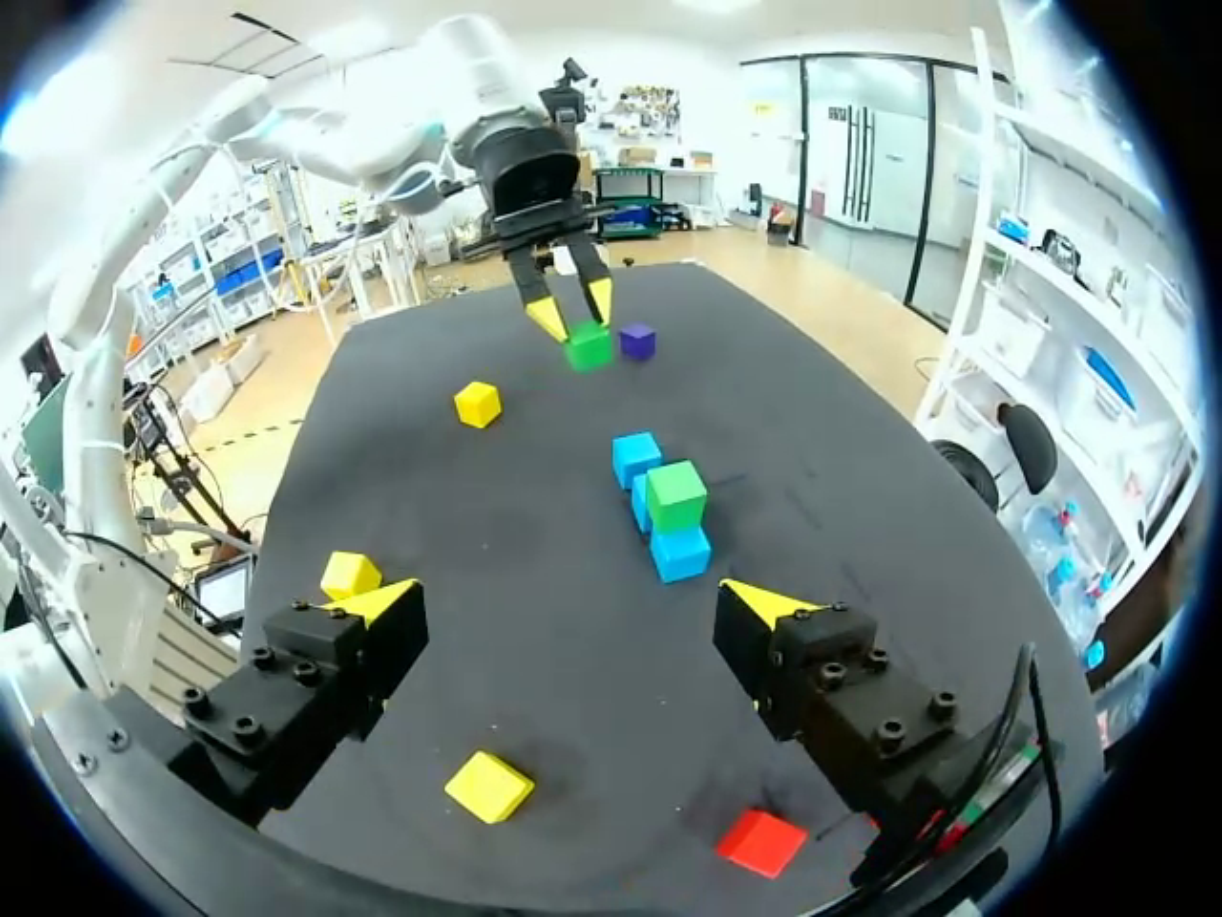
Would the gripper, opening to 50 mm, be too small for the green cube at 676,495?
1: No
2: Yes
=> 1: No
Is the purple cube at 638,339 found to the left or right of the placed yellow cube at 350,574 in this wrist-cam image?
1: left
2: right
=> 2: right
Does the placed yellow cube at 350,574 appear to the left or to the right of the green cube at 676,495 in the frame?
1: left
2: right
=> 1: left
In this photo, which way must the placed yellow cube at 350,574 travel vertically to reach the purple cube at 638,339: up or down?
1: down
2: up
=> 2: up
Picture-wise, is the green cube at 676,495 up or down from the purple cube at 638,339?
1: down
2: up
=> 1: down
The purple cube at 638,339 stays put while the green cube at 676,495 is moved to it. Is that move closer to the camera or farther from the camera?
1: farther
2: closer
=> 1: farther
If the robot picked up the purple cube at 638,339 and carried it to the placed yellow cube at 350,574, would that object end up farther from the camera or closer to it than where it started?
1: closer
2: farther
=> 1: closer
